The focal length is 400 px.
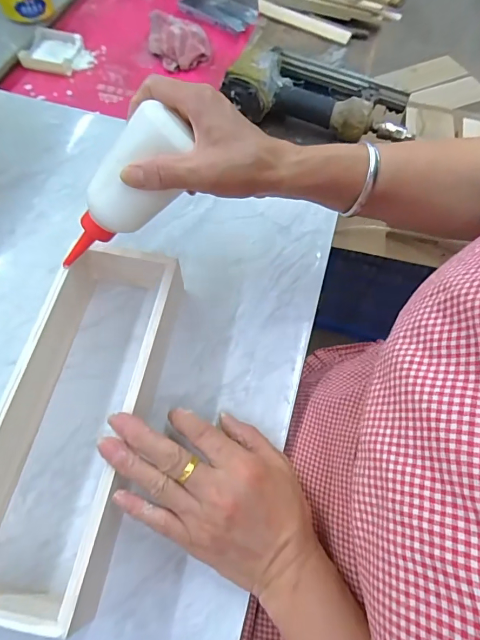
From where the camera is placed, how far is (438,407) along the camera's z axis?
17.8cm

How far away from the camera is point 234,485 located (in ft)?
0.930

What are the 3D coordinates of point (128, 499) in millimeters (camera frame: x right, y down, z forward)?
(-77, 125, 287)

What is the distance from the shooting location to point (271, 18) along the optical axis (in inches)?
26.02

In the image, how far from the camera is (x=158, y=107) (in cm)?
28.8

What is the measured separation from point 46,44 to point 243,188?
0.546 meters

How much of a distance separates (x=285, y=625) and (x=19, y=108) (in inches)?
24.99

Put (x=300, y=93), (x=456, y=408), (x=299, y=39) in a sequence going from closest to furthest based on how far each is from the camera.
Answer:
(x=456, y=408)
(x=300, y=93)
(x=299, y=39)

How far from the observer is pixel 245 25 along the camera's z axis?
24.64 inches

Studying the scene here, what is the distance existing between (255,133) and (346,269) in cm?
62.2

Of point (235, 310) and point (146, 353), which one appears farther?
point (235, 310)

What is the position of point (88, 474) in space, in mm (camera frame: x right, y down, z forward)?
(-126, 128, 343)

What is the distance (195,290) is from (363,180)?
0.196 meters

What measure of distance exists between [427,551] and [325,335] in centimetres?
98.1

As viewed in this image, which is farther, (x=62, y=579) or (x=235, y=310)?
(x=235, y=310)

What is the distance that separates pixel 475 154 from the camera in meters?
0.315

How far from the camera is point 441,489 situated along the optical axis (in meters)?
0.166

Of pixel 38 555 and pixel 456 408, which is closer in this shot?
pixel 456 408

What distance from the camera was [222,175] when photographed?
283 millimetres

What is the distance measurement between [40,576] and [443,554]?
295 mm

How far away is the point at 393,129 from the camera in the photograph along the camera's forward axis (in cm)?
49.2

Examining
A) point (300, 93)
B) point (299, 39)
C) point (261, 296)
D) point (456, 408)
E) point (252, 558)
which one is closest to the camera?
point (456, 408)

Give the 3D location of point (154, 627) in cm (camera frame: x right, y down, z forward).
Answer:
(-6.1, 22.1, 29.9)
